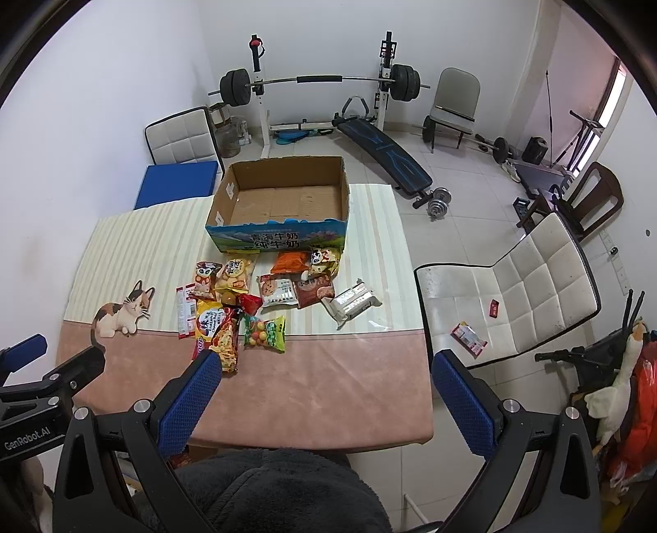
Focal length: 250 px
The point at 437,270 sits 89.8 cm from the camera.
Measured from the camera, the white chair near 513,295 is 78.1 cm away.
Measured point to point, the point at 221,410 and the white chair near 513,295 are 101.9 cm apart.
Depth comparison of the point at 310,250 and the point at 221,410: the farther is the point at 310,250.
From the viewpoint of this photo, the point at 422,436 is 42.5 cm away.
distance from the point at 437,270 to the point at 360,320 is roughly 50.4 cm
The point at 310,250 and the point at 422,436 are 49.9 cm apart.
